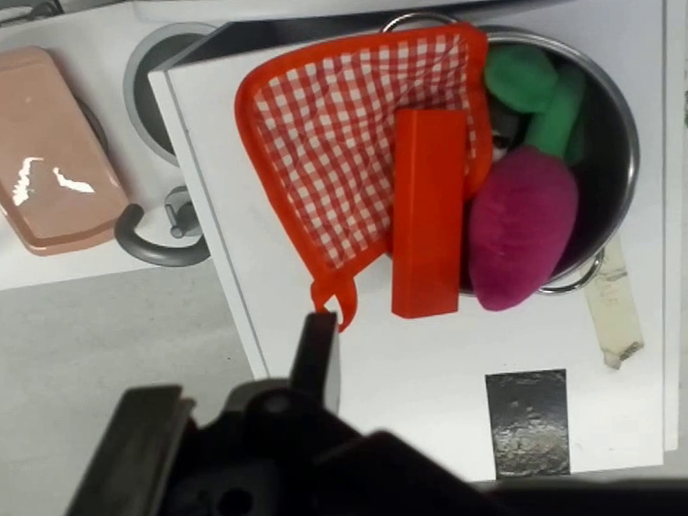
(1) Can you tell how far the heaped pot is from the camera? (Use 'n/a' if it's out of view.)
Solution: approximately 28.3cm
